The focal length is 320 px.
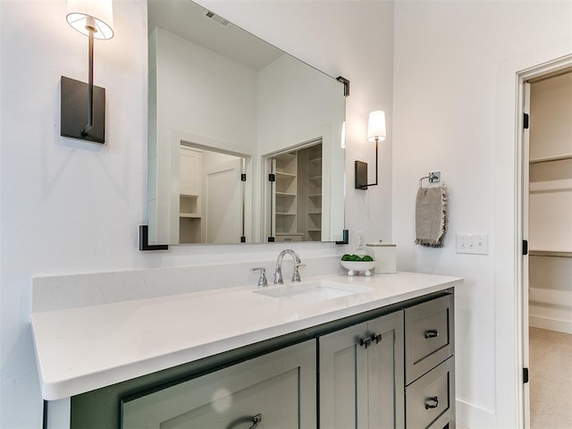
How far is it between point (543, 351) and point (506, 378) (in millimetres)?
1679

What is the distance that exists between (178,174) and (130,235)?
29 cm

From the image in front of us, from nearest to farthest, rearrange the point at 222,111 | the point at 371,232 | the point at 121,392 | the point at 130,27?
the point at 121,392 < the point at 130,27 < the point at 222,111 < the point at 371,232

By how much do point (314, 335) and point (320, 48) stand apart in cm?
158

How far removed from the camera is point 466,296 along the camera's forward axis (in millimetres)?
1903

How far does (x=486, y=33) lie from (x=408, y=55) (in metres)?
0.49

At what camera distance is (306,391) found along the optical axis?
917 mm

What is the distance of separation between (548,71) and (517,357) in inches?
59.5

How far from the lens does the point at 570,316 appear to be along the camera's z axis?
11.1ft

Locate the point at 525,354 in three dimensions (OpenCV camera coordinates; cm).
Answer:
(129, 76, 173)

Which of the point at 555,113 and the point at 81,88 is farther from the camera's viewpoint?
the point at 555,113

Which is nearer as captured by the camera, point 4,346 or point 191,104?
point 4,346

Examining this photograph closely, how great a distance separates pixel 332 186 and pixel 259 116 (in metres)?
0.61

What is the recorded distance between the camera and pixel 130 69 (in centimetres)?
114

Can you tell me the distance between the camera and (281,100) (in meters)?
1.67

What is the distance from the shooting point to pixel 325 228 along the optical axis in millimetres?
1837

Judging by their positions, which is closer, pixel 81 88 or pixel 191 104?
pixel 81 88

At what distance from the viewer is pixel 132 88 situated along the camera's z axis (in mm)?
1144

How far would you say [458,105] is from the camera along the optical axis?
1971mm

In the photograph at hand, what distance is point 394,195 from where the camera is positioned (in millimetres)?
2260

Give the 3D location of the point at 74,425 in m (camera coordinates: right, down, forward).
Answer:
(-0.38, 0.38, 0.58)

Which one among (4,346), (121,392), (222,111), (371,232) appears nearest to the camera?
(121,392)

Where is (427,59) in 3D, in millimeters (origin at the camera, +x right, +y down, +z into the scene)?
(945, -1034, 2131)
